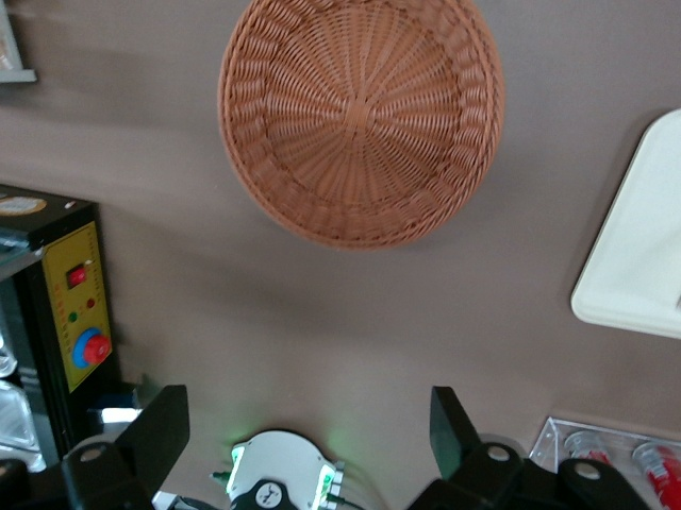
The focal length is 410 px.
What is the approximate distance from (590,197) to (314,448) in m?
0.563

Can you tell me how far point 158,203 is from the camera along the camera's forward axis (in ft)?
1.817

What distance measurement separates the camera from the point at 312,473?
675 mm

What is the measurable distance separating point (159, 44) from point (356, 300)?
15.56 inches

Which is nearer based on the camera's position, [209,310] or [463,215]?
[463,215]

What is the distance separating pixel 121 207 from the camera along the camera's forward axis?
56.3 cm

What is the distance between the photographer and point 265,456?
669 millimetres

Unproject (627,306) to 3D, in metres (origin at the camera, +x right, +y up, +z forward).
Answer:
(0.365, -0.059, 0.527)

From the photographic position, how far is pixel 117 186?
0.551 meters

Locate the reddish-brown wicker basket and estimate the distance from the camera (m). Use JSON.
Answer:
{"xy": [362, 116], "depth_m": 0.464}

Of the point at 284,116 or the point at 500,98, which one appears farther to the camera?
the point at 284,116

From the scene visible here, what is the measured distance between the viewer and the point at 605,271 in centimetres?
51.1

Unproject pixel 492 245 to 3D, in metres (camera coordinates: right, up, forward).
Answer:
(0.187, 0.018, 0.517)

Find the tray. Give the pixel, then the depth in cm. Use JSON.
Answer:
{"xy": [640, 256], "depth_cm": 49.7}

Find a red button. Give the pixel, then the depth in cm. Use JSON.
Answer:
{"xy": [97, 350], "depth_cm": 59.6}

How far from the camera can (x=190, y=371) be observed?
681 millimetres

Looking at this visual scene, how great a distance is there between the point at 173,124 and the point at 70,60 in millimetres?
137

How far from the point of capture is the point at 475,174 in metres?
0.426
